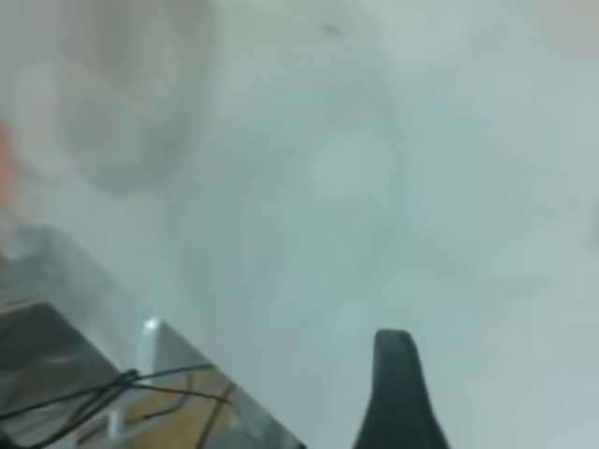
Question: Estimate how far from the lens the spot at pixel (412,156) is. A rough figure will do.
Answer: 0.27 m

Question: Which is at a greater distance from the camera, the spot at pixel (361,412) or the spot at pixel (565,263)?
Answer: the spot at pixel (361,412)

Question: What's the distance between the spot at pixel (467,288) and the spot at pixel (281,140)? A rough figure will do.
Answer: 0.13 m

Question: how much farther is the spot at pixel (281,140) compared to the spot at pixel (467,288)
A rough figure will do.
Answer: 0.06 m

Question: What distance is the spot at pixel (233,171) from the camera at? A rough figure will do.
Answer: 0.35 m

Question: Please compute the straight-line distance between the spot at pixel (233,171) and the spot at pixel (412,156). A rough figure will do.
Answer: 0.12 m

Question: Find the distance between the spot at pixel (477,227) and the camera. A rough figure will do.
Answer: 0.26 m

